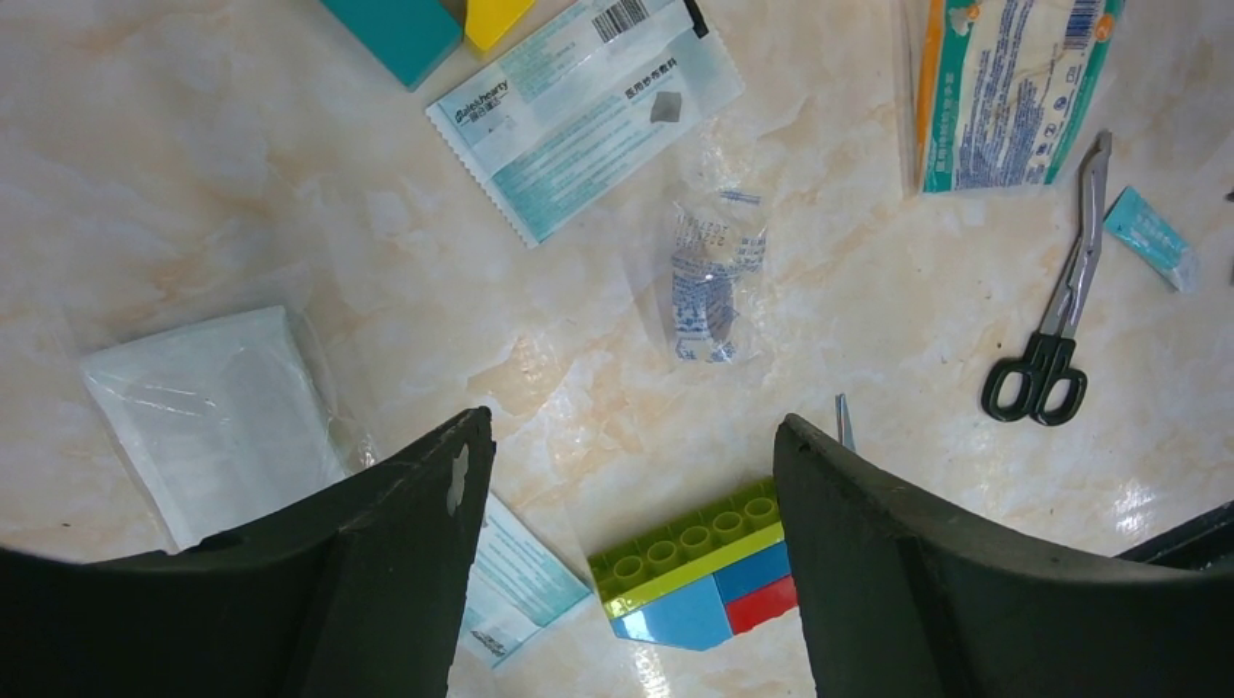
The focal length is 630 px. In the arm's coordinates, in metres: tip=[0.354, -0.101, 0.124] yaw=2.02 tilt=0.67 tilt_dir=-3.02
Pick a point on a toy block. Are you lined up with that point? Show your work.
Toy block: at (683, 618)
Going straight down, the gripper lands at: (560, 335)
Error right in the image ~ 0.046 m
Error up in the image ~ -0.122 m
Image right, in the arm's axes = (cos(yaw), sin(yaw)) = (cos(2.02), sin(2.02)) = (-0.434, 0.901)
Image up, in the arm's axes = (-sin(yaw), cos(yaw)) = (-0.901, -0.434)
Move = error right * image right + error up * image up = 0.046 * (-0.434, 0.901) + (-0.122) * (-0.901, -0.434) = (0.090, 0.094) m
New position = tip + move = (0.354, -0.101) + (0.090, 0.094) = (0.444, -0.007) m
Distance to move = sqrt(0.090**2 + 0.094**2) = 0.130 m
Lined up (within 0.02 m)? 0.130 >= 0.02, so no
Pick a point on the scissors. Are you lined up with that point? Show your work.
Scissors: at (1042, 370)
Going straight down, the gripper lands at: (560, 335)
Error right in the image ~ 0.247 m
Error up in the image ~ -0.031 m
Image right, in the arm's axes = (cos(yaw), sin(yaw)) = (cos(2.02), sin(2.02)) = (-0.434, 0.901)
Image up, in the arm's axes = (-sin(yaw), cos(yaw)) = (-0.901, -0.434)
Move = error right * image right + error up * image up = 0.247 * (-0.434, 0.901) + (-0.031) * (-0.901, -0.434) = (-0.079, 0.236) m
New position = tip + move = (0.354, -0.101) + (-0.079, 0.236) = (0.275, 0.135) m
Distance to move = sqrt((-0.079)**2 + 0.236**2) = 0.249 m
Lined up (within 0.02 m)? 0.249 >= 0.02, so no
